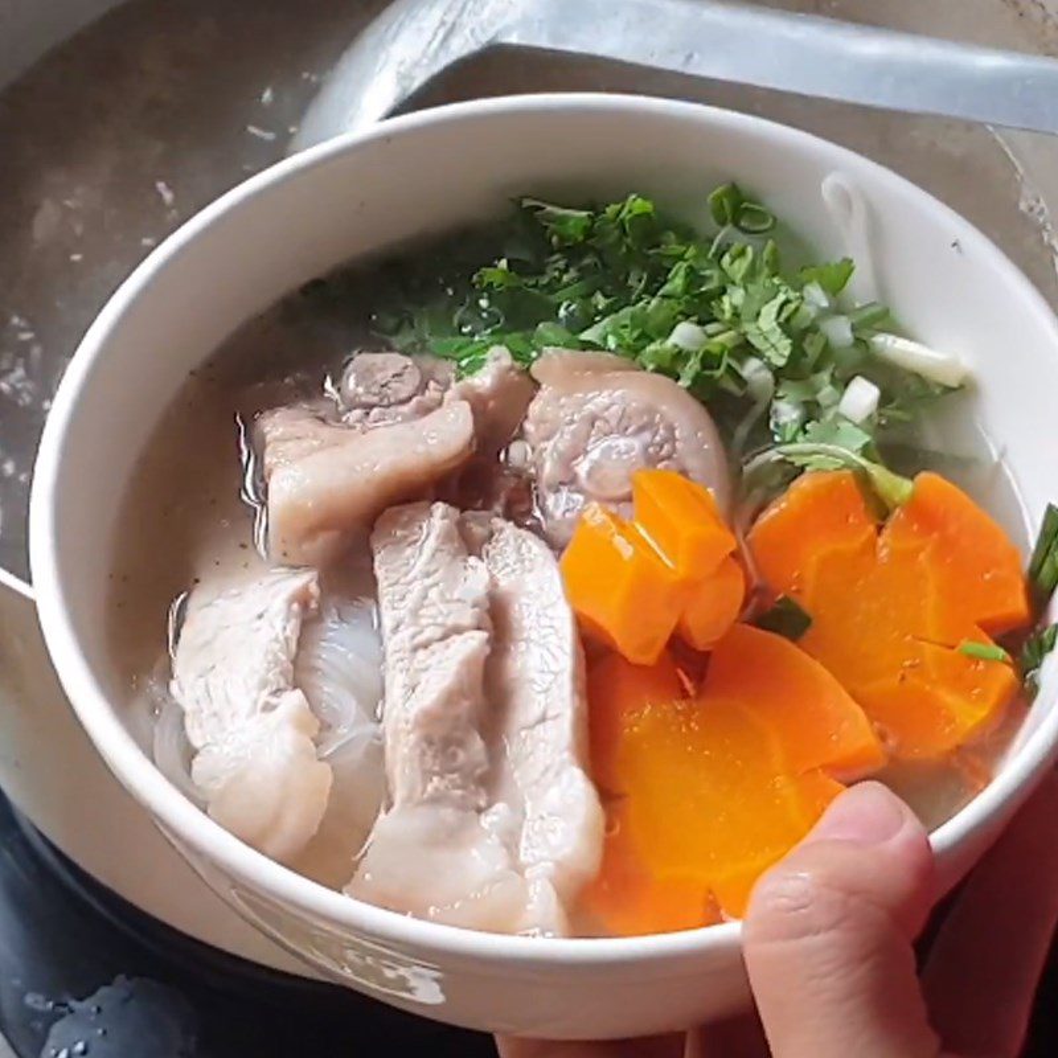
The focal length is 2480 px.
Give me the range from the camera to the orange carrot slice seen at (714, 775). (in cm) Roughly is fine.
About 33 centimetres.
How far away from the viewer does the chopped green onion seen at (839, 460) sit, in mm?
About 363 millimetres.
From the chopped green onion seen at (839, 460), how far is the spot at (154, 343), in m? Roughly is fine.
About 0.10 metres.
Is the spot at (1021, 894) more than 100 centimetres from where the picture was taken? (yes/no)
No.
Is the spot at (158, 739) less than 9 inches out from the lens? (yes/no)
No.
